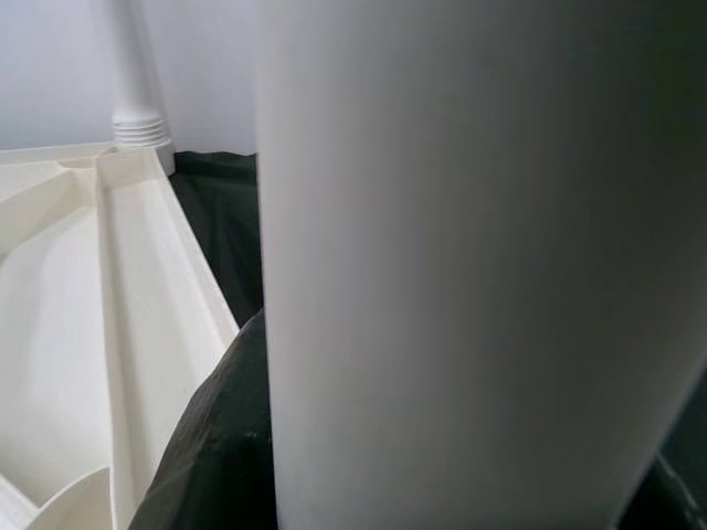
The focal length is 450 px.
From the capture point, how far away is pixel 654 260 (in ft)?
0.162

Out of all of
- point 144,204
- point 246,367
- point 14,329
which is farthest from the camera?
point 144,204

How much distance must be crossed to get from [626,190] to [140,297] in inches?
9.24

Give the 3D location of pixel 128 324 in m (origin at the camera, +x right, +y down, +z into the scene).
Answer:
(-0.107, 0.031, 0.212)

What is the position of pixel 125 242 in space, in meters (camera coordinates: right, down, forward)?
(-0.146, -0.011, 0.285)

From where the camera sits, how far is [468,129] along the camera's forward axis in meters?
0.044

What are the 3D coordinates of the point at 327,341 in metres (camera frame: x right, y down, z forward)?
(-0.003, 0.011, 0.059)

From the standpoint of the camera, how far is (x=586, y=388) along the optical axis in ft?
0.183

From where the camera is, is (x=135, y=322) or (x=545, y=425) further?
(x=135, y=322)

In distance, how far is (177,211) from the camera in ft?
1.075

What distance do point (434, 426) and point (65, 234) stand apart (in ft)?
1.046

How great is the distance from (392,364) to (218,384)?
2.8 centimetres

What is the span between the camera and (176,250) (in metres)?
0.280

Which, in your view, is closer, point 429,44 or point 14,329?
point 429,44

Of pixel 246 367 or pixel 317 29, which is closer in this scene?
pixel 317 29

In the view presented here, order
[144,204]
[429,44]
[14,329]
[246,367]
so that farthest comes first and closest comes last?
1. [144,204]
2. [14,329]
3. [246,367]
4. [429,44]

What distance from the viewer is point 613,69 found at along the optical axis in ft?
0.139

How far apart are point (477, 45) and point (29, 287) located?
0.281 metres

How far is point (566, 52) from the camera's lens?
0.137 feet

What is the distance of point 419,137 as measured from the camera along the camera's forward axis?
0.046 m

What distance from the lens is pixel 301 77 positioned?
0.163 ft

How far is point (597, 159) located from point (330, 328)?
0.036m

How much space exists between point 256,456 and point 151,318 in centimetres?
17.9
